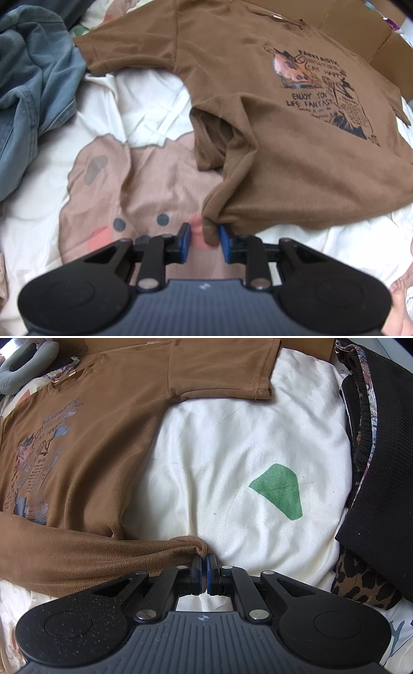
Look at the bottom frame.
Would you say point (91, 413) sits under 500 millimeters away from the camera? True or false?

true

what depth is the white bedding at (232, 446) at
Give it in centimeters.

Approximately 18.8 centimeters.

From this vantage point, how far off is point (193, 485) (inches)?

It's about 7.1 inches away.

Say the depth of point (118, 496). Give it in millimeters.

It's roughly 175 millimeters from the lens.

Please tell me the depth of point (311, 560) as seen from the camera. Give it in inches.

Roughly 5.5 inches.

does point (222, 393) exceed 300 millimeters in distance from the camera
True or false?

false

